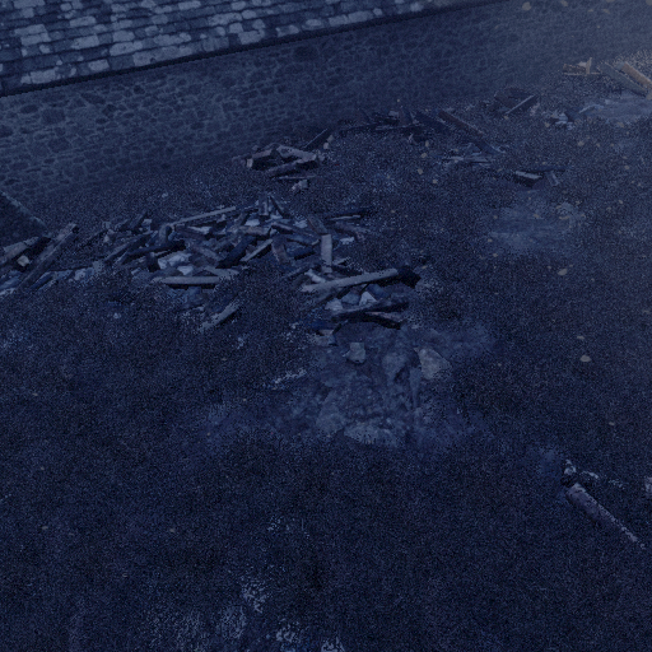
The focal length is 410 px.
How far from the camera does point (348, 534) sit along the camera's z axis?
349cm

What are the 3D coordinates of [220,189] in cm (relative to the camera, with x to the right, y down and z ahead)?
(-248, -324, 975)

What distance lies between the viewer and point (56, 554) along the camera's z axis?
12.2 ft

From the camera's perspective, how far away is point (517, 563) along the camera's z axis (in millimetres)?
3224

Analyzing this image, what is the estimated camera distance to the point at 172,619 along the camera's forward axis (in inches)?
135

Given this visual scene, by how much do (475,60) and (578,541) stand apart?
14430 mm

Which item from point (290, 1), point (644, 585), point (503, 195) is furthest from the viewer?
point (290, 1)

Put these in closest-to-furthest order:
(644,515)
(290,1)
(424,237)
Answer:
(644,515)
(424,237)
(290,1)

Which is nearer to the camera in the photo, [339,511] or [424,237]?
[339,511]

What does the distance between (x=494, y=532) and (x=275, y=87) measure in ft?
39.2

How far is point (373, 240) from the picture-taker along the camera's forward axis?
24.0ft

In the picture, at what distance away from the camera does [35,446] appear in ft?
15.7

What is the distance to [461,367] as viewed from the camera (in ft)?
16.4

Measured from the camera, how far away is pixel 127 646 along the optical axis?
121 inches

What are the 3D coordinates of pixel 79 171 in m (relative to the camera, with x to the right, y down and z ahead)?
(-6.50, -4.09, 10.95)

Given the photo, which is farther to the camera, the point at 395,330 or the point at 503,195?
the point at 503,195

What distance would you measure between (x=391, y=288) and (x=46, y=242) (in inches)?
285

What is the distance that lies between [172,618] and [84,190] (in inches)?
442

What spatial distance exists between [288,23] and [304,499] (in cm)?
1176

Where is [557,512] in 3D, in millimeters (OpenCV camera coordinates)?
(1971, 1588, 3411)

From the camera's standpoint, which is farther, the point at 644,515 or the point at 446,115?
the point at 446,115

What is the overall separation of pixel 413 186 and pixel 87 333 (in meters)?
6.64

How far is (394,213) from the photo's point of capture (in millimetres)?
7592
